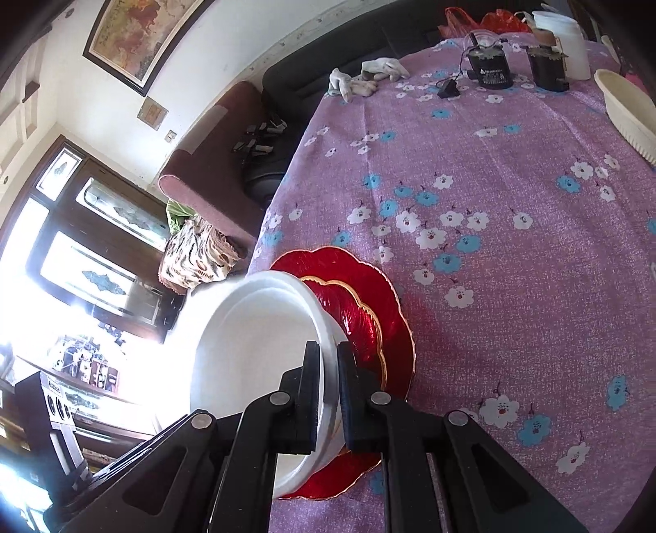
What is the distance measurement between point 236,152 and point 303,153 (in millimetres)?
1000

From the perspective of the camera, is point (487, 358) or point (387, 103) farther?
point (387, 103)

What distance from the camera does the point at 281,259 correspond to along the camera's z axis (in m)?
0.233

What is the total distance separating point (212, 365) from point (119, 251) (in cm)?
304.6

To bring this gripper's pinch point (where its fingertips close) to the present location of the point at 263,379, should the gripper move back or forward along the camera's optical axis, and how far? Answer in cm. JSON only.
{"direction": "forward", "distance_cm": 4.3}

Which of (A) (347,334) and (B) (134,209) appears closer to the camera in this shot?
(A) (347,334)

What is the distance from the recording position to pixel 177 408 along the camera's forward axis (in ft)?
5.750

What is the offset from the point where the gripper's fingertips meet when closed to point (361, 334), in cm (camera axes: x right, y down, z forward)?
(2.6, 0.1, 5.0)

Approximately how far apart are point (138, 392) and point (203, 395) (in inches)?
147.49

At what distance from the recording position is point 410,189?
234mm

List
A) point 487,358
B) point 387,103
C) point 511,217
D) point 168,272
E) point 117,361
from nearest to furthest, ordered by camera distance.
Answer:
point 487,358
point 511,217
point 387,103
point 168,272
point 117,361

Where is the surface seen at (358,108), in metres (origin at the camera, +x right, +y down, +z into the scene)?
(0.064, -0.326, 0.384)

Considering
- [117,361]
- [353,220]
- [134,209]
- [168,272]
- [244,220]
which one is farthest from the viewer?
[117,361]

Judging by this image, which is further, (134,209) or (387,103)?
(134,209)

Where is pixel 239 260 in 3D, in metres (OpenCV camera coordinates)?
(-0.569, -0.153, 1.637)

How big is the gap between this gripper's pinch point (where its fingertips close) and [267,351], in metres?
0.065

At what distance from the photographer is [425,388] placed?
6.04 inches

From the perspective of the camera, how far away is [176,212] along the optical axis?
215.2cm

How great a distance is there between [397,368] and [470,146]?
0.236 metres

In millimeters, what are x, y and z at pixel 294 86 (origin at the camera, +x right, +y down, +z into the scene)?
(-171, -1152, 1137)

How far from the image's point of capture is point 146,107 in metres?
1.423

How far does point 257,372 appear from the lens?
0.175m

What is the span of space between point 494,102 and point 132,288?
10.624 feet

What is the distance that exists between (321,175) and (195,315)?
2.212 m

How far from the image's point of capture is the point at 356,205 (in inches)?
10.50

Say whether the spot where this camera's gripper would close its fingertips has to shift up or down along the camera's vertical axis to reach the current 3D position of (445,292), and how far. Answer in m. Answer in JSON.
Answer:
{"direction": "up", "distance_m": 0.029}

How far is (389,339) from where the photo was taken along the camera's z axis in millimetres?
154
